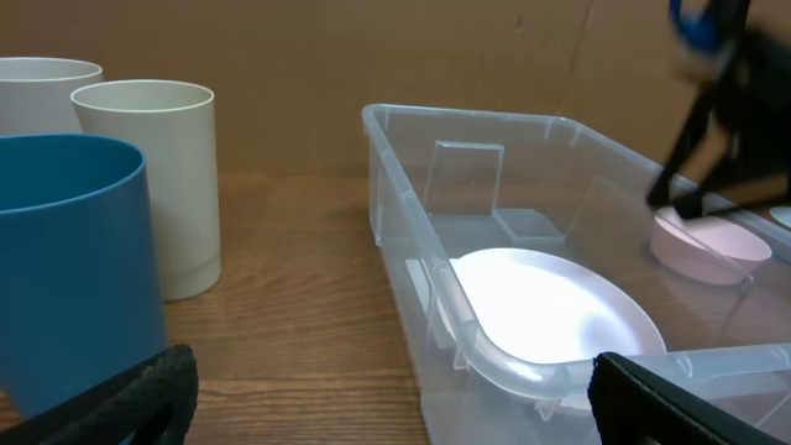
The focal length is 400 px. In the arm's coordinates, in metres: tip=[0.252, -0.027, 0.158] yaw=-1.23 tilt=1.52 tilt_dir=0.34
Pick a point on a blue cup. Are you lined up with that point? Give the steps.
Blue cup: pixel (83, 329)
Spot straight below the gripper: below the picture
Error right in the picture ≈ -0.144 m
Error up in the picture ≈ 0.078 m
Picture right, in the arm's axes = (cos(yaw), sin(yaw)) = (cos(-1.23), sin(-1.23)) = (0.334, -0.942)
Picture up, in the arm's axes = (-sin(yaw), cos(yaw)) = (0.942, 0.334)
Move = error right × picture right + error up × picture up = -0.144 × (0.334, -0.942) + 0.078 × (0.942, 0.334) = (0.025, 0.162) m
Target = tip + move = (0.252, -0.027) + (0.025, 0.162) = (0.277, 0.135) m
Length of the move = √(0.025² + 0.162²) = 0.164 m
Lined up (within 0.02 m)? 0.164 ≥ 0.02, so no
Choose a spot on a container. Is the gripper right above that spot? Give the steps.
Container: pixel (492, 179)
Spot straight below the gripper: below the picture
Error right in the picture ≈ 0.128 m
Error up in the picture ≈ 0.388 m
Picture right, in the arm's axes = (cos(yaw), sin(yaw)) = (cos(-1.23), sin(-1.23)) = (0.334, -0.942)
Picture up, in the arm's axes = (-sin(yaw), cos(yaw)) = (0.942, 0.334)
Move = error right × picture right + error up × picture up = 0.128 × (0.334, -0.942) + 0.388 × (0.942, 0.334) = (0.408, 0.009) m
Target = tip + move = (0.252, -0.027) + (0.408, 0.009) = (0.660, -0.018) m
Length of the move = √(0.408² + 0.009²) = 0.408 m
Lined up (within 0.02 m)? 0.408 ≥ 0.02, so no
